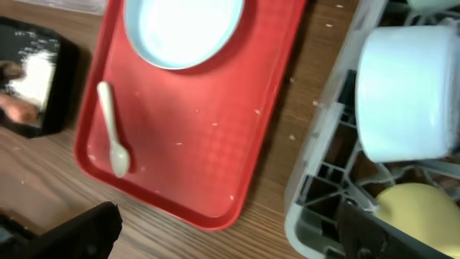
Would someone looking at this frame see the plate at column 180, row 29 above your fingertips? Yes.
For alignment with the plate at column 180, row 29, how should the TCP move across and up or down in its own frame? 2.8 in left and 2.4 in up should do it.
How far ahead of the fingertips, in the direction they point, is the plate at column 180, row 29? 11.7 in from the fingertips.
